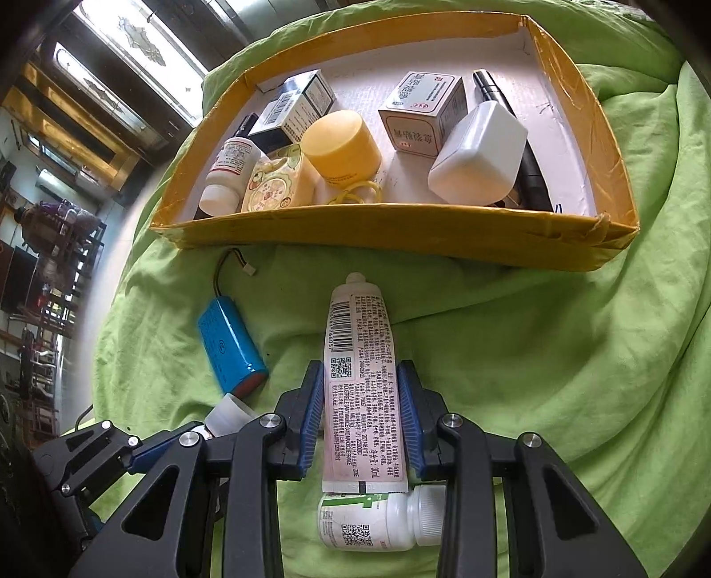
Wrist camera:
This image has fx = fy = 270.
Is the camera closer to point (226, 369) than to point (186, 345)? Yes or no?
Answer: Yes.
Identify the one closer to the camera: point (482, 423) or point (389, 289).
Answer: Point (482, 423).
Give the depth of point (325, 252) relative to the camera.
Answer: 5.9 inches.
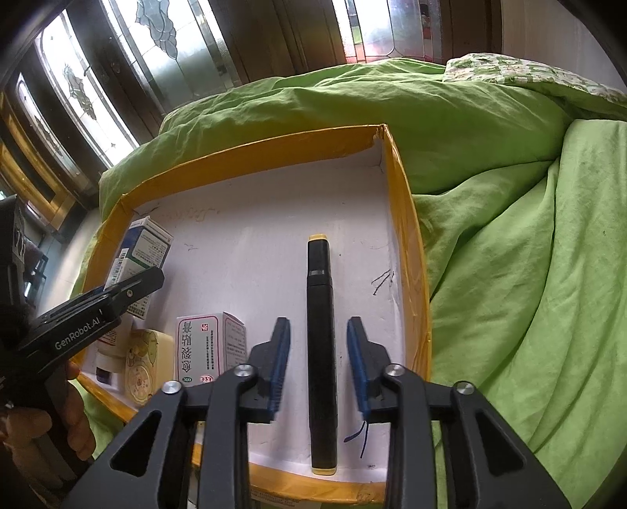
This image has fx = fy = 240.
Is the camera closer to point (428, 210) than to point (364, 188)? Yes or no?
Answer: Yes.
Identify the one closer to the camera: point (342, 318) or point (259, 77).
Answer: Point (342, 318).
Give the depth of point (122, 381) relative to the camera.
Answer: 5.7 inches.
